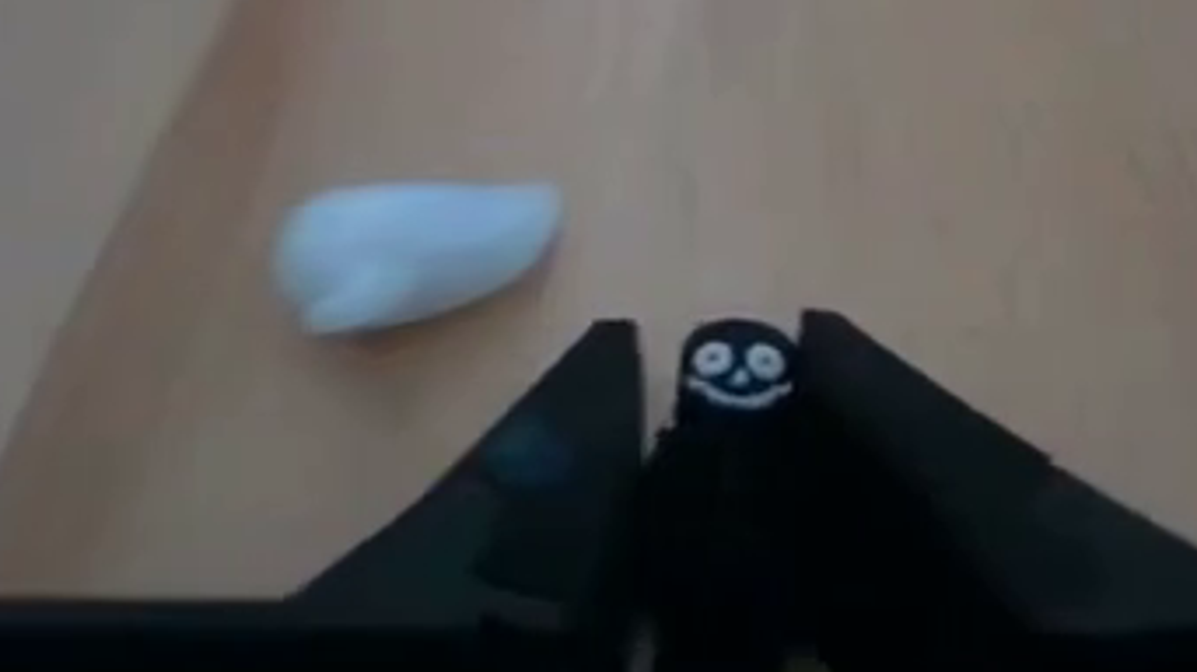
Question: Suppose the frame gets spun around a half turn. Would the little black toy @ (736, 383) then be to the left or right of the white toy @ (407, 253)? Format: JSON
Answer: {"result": "left"}

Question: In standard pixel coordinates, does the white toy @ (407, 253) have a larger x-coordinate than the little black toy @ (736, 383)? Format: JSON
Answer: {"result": "no"}

